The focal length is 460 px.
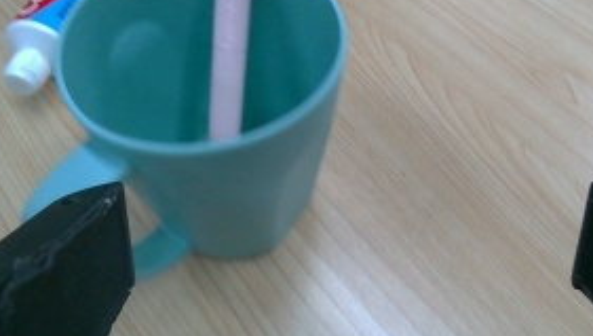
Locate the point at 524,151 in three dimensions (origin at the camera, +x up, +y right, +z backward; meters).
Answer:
(0.009, 0.121, -0.239)

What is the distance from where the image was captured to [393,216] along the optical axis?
218 mm

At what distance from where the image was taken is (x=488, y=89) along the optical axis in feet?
0.854

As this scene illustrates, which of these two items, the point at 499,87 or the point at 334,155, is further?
the point at 499,87

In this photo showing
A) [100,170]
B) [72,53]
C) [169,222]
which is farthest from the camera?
[169,222]

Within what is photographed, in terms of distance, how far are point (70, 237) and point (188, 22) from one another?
0.134m

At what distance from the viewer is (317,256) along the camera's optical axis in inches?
8.19

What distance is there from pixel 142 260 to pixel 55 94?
0.130 m

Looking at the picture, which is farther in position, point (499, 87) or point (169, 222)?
point (499, 87)

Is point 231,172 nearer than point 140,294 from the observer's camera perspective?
Yes

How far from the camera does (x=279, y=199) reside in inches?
6.63

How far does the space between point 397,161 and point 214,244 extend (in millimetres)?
104

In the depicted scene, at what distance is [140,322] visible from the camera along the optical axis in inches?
7.59

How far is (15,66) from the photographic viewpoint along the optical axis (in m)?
0.230

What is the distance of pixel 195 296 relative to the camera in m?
0.198

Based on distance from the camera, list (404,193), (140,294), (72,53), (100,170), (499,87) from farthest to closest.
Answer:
1. (499,87)
2. (404,193)
3. (140,294)
4. (72,53)
5. (100,170)

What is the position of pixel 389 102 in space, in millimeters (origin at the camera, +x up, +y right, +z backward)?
(37, 52, -255)

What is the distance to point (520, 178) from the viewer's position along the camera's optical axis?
0.753 ft

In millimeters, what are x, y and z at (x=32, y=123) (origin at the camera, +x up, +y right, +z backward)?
(23, -139, -246)

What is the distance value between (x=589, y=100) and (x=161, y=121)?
0.234 metres

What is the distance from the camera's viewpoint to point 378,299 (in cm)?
19.8

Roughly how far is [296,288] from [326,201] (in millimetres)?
45
